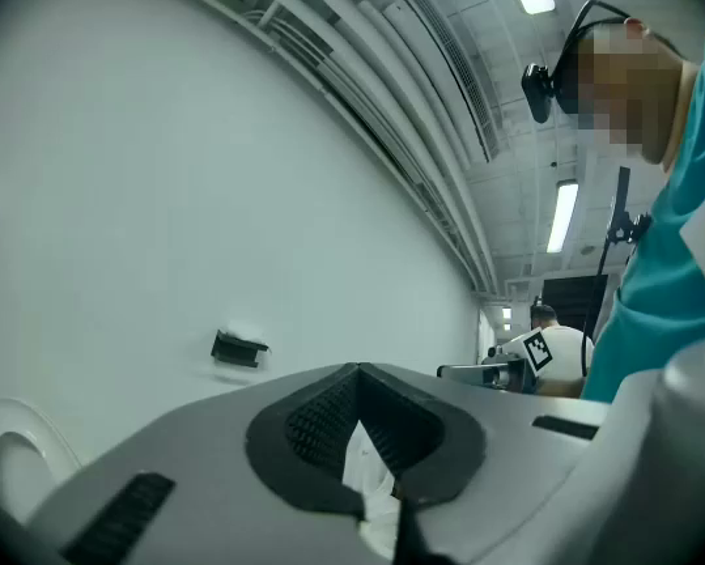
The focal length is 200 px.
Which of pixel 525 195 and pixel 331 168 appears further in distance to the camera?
pixel 525 195

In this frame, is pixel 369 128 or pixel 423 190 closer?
pixel 369 128

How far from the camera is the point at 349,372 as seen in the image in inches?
4.01

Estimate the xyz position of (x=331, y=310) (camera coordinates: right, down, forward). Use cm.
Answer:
(-10.6, 14.4, 99.6)

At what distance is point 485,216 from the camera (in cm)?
199.1

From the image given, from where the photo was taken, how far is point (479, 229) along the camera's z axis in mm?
1745

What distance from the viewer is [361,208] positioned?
3.916 ft

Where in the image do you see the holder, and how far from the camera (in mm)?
(240, 349), 659 mm

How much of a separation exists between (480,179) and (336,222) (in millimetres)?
1616

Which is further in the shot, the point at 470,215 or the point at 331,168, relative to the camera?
the point at 470,215

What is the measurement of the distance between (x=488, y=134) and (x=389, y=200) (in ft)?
2.960

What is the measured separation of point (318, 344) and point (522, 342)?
2.726ft

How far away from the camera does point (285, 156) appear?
0.821 meters

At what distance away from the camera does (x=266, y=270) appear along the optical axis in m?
0.763

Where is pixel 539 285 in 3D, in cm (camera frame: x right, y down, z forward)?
(338.4, 11.5, 277.4)

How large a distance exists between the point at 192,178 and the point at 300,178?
1.593 feet

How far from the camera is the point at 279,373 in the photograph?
77.4cm

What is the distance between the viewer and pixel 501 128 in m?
1.066
